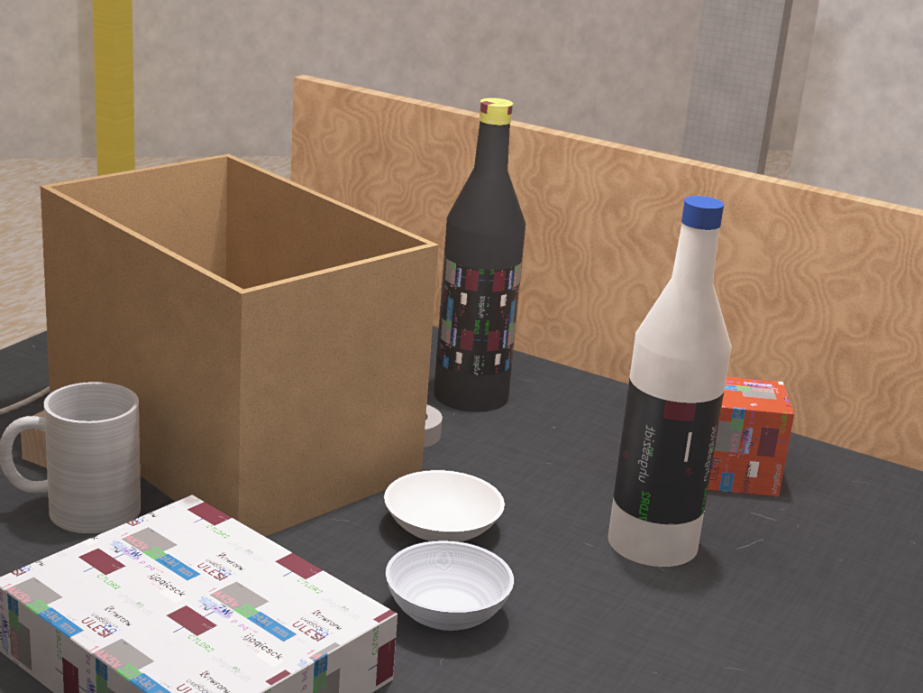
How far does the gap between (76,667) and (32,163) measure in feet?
12.650

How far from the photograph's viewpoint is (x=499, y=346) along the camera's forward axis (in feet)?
4.520

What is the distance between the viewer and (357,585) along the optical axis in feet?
3.629

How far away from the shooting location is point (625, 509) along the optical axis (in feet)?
3.808

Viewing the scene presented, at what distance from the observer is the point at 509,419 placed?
1.390m

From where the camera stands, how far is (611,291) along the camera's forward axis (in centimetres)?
166.0

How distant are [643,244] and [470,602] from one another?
0.648m

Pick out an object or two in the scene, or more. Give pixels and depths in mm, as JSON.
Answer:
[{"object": "mug", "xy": [85, 457], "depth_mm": 1116}, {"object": "bowl", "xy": [449, 584], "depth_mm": 1104}]

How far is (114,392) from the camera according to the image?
1.170 metres

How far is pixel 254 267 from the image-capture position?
137.9 cm

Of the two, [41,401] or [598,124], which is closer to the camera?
[41,401]

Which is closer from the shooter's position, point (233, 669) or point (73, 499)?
point (233, 669)

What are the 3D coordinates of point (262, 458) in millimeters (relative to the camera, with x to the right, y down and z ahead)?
(-158, 89, 1128)

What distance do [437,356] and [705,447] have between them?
1.178 ft

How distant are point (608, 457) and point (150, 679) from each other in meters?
0.563

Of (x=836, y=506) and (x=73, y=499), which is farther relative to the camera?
(x=836, y=506)

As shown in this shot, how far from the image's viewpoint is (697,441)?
1.121m

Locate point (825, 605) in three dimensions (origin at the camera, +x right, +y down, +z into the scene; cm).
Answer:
(29.0, 20.6, 113.1)
